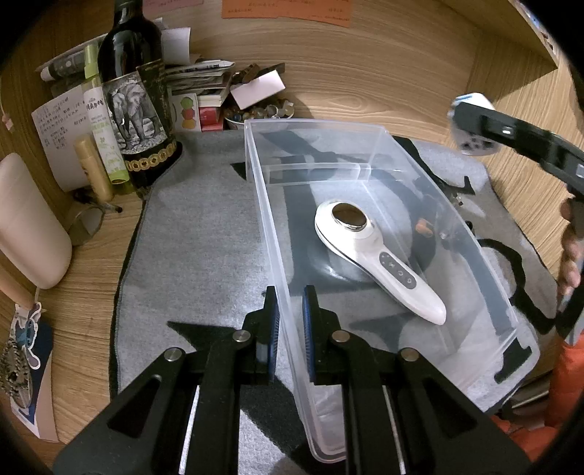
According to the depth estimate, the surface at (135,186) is 21.8 cm from the camera.
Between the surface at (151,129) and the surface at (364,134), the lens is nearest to the surface at (151,129).
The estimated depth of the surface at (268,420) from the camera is 11.3 cm.
